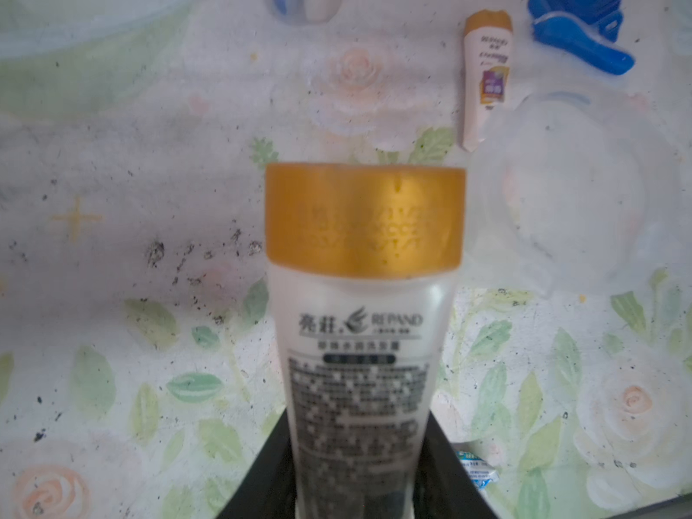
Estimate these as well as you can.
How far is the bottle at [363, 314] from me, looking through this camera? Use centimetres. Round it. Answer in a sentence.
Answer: The bottle at [363, 314] appears at a camera distance of 6 centimeters.
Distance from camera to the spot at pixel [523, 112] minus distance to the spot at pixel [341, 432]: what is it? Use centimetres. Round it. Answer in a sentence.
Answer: The front-to-back separation from the spot at pixel [341, 432] back to the spot at pixel [523, 112] is 20 centimeters.
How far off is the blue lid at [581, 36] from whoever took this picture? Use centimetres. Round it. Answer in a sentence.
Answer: From where the picture was taken, the blue lid at [581, 36] is about 27 centimeters away.
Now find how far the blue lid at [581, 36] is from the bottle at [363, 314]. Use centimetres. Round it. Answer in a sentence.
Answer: The direct distance between the bottle at [363, 314] and the blue lid at [581, 36] works out to 37 centimeters.
